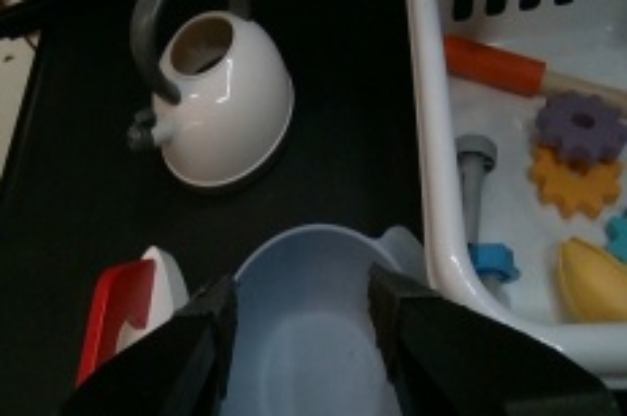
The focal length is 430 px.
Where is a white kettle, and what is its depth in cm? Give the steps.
Location: (222, 104)
Edges: (138, 65), (284, 69)
Size in pixels = √((284 - 138)² + (69 - 65)²) = 146 px
Real size ≈ 11.5 cm
Depth = focal length · real size / size in pixels = 430 · 11.5 / 146 = 33.9 cm
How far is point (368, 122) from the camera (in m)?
0.347
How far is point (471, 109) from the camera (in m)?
0.325
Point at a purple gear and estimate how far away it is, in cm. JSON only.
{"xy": [587, 131], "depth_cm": 27.3}
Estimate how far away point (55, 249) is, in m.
0.362
